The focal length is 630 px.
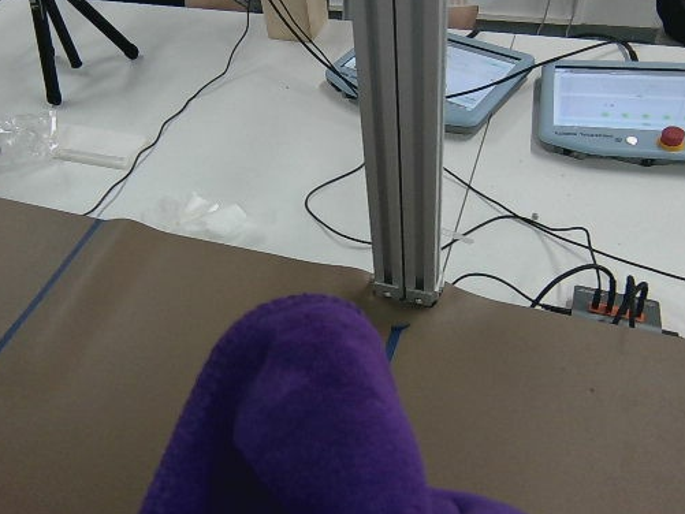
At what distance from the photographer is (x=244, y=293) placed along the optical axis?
2.238 feet

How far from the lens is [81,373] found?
0.635 metres

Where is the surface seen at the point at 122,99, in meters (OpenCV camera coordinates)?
(-0.401, -0.288, 1.141)

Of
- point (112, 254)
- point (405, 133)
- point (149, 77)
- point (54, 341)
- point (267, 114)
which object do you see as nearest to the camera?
point (405, 133)

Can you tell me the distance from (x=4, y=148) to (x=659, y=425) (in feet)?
3.367

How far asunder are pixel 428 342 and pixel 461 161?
0.406m

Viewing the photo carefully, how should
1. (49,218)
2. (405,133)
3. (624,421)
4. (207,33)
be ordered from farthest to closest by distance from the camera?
(207,33), (49,218), (624,421), (405,133)

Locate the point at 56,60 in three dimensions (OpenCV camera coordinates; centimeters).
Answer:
(-57.0, -39.2, 124.6)

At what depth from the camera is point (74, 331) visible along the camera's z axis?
0.671 m

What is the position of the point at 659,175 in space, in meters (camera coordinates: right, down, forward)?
(0.440, -0.113, 0.880)

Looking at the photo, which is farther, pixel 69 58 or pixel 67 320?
pixel 69 58

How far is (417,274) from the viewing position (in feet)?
1.999

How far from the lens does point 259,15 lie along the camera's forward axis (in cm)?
129.5

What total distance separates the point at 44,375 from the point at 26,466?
96 mm

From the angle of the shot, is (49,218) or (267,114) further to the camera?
(267,114)

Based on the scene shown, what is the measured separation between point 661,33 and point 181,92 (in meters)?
0.975

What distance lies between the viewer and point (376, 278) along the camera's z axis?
0.637 m

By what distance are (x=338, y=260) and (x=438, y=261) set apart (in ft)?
0.828

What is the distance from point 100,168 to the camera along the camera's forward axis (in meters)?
1.016

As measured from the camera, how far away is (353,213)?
0.896 meters

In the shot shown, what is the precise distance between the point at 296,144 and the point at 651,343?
2.000ft

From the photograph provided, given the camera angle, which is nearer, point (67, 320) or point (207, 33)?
point (67, 320)

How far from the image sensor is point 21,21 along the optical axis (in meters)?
1.376
